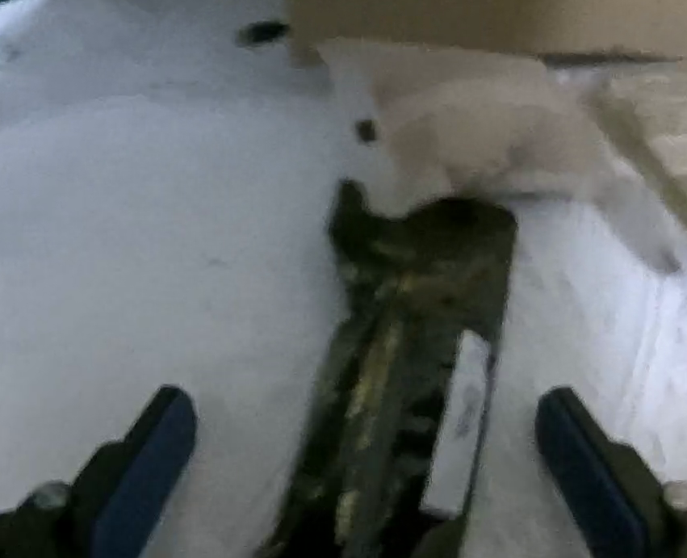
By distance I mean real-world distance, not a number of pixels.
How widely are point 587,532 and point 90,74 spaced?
26.5 cm

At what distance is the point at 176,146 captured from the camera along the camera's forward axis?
17.3 cm

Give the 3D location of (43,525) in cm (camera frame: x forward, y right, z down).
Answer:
(6.2, -4.8, 4.0)

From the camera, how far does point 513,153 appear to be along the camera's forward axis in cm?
12.1

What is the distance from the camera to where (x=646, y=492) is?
6.6cm

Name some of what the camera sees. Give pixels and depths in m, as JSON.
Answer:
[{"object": "dark snack pouch", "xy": [391, 432], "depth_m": 0.099}]

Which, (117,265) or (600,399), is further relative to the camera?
(117,265)

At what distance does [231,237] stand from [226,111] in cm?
6.4

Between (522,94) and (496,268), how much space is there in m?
0.055

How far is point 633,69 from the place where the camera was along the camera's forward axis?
16.5 cm

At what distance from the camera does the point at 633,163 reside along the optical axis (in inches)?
5.39

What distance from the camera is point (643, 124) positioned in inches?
5.64

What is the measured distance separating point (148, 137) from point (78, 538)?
0.500 feet

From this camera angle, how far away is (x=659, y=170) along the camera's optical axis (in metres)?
0.133

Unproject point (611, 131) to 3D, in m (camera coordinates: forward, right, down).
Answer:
(0.146, 0.091, -0.050)

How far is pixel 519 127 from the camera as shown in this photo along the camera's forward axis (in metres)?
0.125

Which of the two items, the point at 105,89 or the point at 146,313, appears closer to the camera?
the point at 146,313

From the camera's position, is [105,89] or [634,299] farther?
[105,89]
